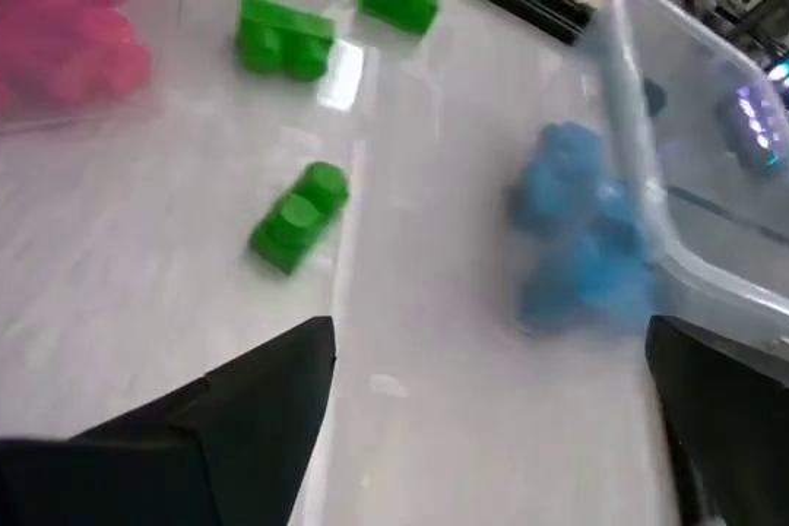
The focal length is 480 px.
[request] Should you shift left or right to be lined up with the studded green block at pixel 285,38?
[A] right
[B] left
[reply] [B] left
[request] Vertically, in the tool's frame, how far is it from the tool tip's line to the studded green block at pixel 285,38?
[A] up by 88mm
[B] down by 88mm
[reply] [A] up by 88mm
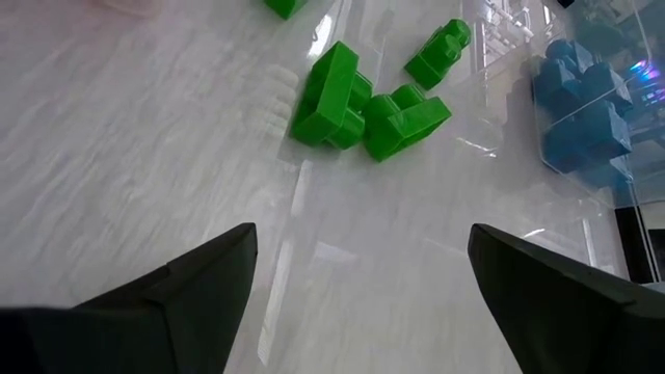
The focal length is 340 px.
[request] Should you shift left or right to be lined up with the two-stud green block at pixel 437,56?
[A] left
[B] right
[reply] [B] right
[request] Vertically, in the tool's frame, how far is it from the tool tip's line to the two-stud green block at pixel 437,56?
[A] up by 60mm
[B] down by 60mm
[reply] [A] up by 60mm
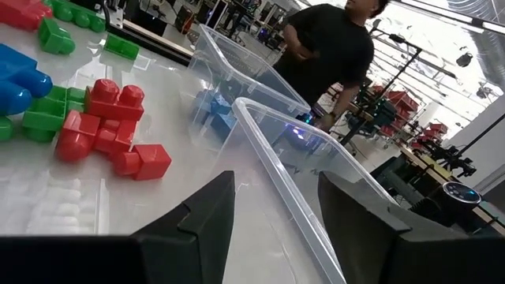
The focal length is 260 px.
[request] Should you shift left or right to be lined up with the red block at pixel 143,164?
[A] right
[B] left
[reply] [B] left
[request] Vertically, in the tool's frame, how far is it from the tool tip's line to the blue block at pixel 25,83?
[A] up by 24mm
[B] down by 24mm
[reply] [A] up by 24mm
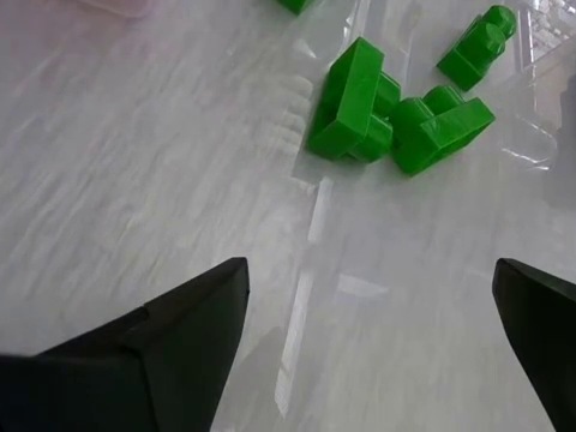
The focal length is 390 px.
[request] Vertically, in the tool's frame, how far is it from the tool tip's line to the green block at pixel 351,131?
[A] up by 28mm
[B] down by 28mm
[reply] [A] up by 28mm
